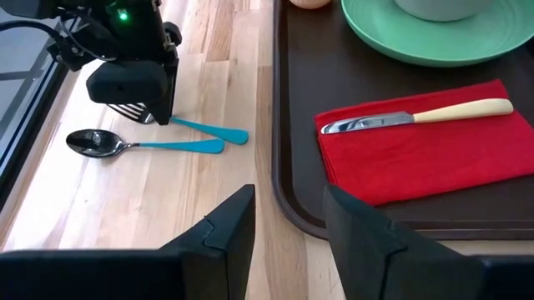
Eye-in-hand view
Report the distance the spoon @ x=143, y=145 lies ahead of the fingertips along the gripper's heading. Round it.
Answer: Moving straight along its axis, the tool tip reaches the level of the spoon @ x=143, y=145 after 23 centimetres.
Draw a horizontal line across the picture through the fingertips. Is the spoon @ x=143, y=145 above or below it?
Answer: The spoon @ x=143, y=145 appears above the fingertips in the picture.
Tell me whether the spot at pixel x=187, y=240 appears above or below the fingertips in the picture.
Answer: The spot at pixel x=187, y=240 appears below the fingertips in the picture.
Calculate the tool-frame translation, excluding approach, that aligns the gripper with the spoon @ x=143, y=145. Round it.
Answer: The in-plane displacement from the gripper axis to the spoon @ x=143, y=145 amounts to 17 centimetres left and 5 centimetres down.
